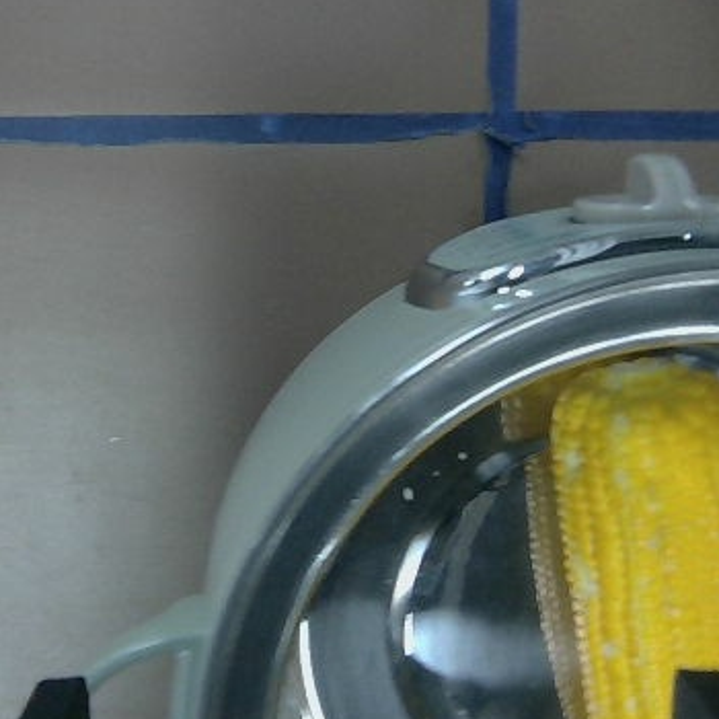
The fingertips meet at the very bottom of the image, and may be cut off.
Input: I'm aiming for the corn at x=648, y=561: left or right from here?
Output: Right
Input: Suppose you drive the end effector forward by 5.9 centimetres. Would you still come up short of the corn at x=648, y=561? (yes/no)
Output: Yes
